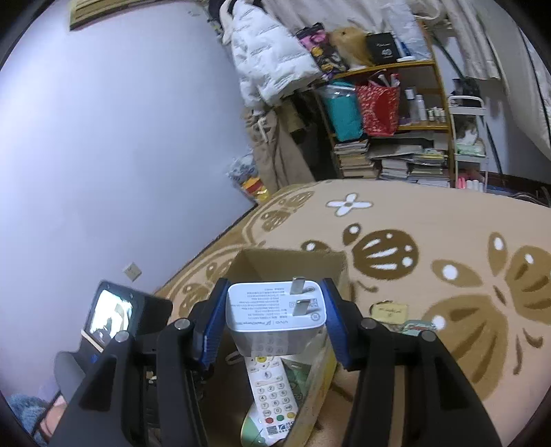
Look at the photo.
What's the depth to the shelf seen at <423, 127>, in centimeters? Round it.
Approximately 75 centimeters.

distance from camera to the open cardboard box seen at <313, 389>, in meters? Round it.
Approximately 0.13 meters.

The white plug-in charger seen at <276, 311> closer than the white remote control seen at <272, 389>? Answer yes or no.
Yes.

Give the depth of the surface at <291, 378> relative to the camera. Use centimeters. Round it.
Approximately 20 centimeters.

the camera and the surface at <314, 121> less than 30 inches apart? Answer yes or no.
No.

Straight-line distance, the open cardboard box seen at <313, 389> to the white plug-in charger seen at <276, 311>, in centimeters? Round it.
Approximately 9 centimeters.

